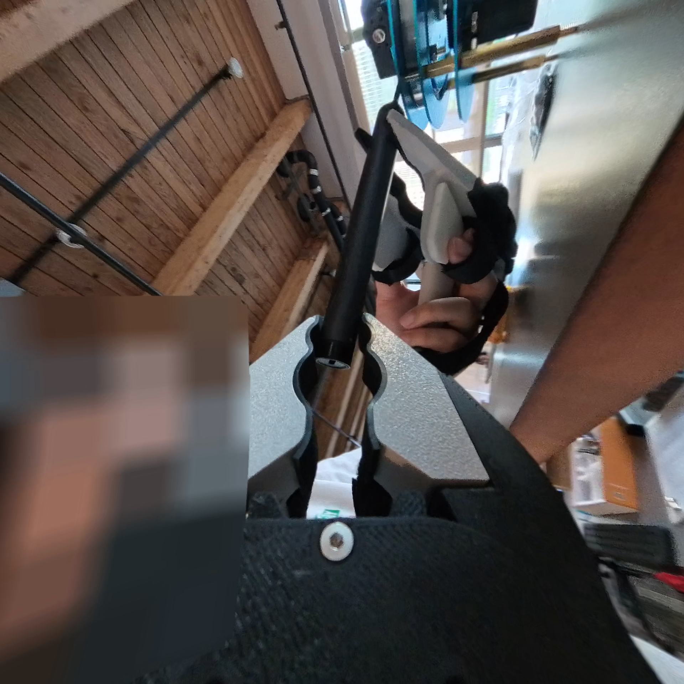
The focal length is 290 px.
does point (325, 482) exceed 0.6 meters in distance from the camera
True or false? false
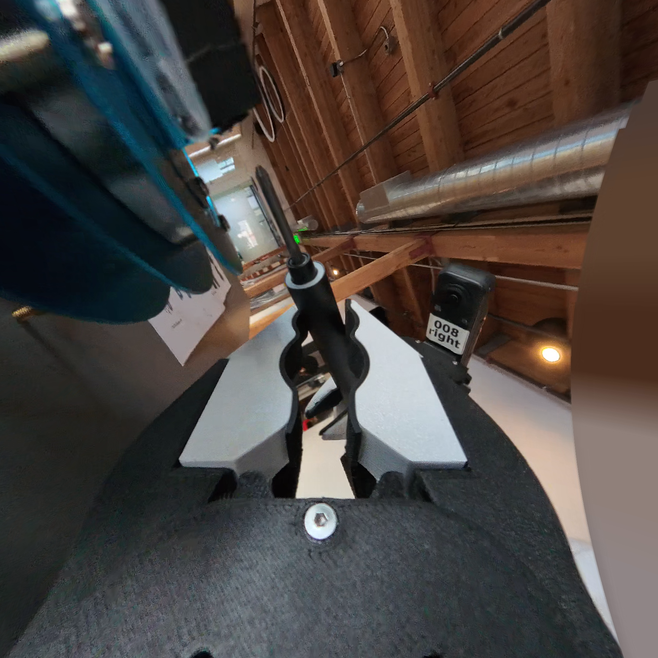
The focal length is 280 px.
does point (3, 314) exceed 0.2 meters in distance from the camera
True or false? false
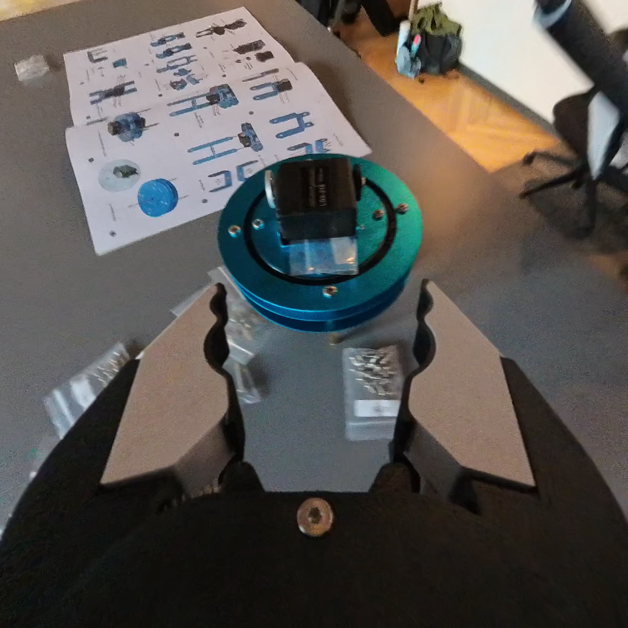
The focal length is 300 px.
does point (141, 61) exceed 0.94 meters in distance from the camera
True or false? false
